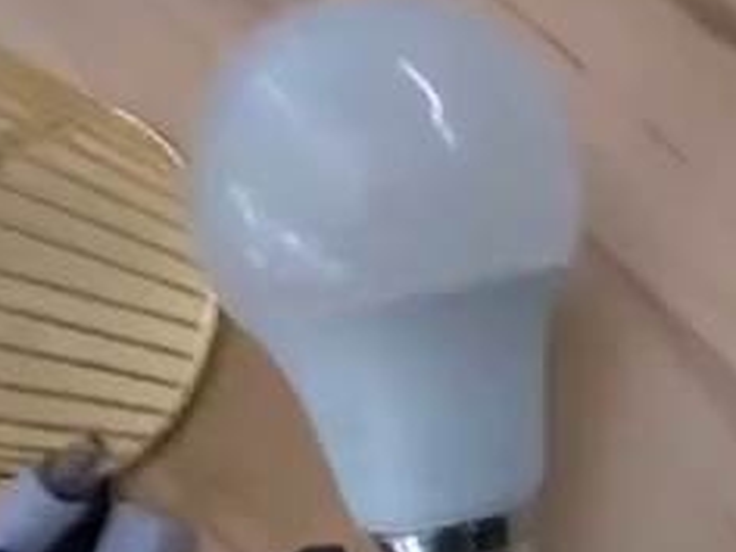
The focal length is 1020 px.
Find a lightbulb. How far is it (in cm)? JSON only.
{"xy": [388, 179], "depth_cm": 13.2}
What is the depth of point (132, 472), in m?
0.191
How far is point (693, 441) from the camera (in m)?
0.159
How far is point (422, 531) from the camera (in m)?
0.143
